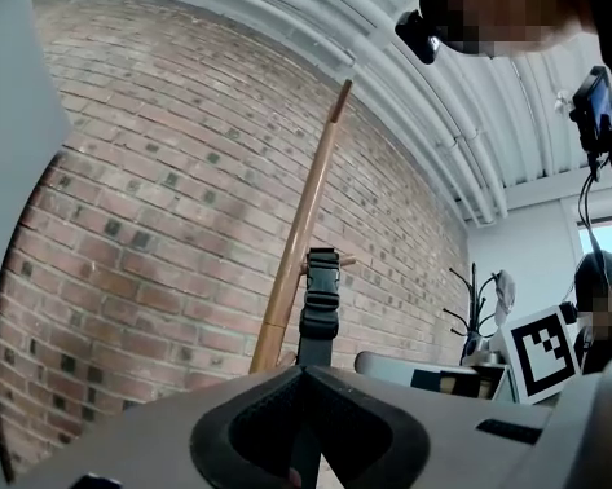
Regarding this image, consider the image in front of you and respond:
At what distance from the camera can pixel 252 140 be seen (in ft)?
2.011

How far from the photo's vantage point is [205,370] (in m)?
0.392

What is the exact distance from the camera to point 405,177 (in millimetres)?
1182

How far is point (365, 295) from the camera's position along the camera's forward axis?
74.8 cm

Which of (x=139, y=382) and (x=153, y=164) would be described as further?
(x=153, y=164)

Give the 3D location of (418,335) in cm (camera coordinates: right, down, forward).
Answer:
(64.3, 49.8, 93.9)

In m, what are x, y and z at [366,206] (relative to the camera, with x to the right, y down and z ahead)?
(0.273, -0.176, 0.868)

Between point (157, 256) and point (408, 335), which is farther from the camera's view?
point (408, 335)

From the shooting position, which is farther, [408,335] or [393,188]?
[393,188]

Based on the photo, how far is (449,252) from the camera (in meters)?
1.416

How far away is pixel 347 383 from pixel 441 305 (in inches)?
58.63

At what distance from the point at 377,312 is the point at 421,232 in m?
0.684

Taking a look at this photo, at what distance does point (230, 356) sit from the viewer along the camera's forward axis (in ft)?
1.429

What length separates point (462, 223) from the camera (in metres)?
1.872

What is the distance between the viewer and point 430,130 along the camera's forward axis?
3.885 feet

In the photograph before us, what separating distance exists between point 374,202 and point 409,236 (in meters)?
0.329

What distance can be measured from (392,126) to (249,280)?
4.649ft

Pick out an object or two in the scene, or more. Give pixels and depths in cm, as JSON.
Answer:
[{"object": "pole", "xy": [295, 255], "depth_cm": 25.5}, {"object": "strap", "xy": [320, 300], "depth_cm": 21.8}]
